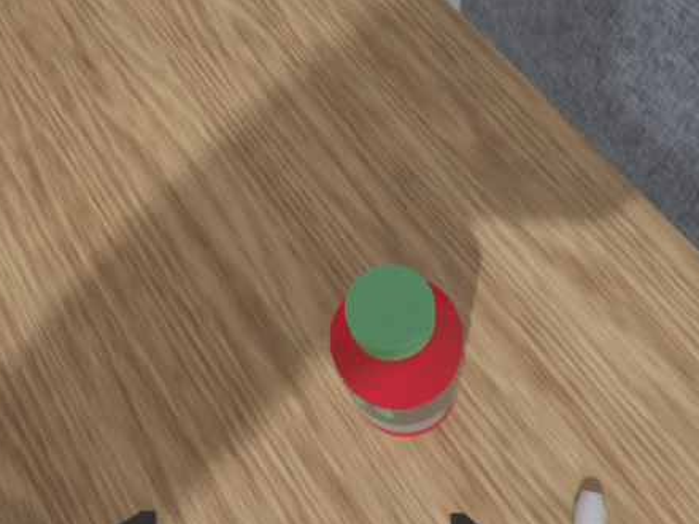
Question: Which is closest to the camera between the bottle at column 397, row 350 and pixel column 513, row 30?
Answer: The bottle at column 397, row 350.

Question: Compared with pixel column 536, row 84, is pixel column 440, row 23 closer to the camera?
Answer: Yes.

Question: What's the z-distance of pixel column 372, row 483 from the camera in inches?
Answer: 13.3 inches.

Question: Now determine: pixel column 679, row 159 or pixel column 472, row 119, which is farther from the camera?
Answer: Pixel column 679, row 159.

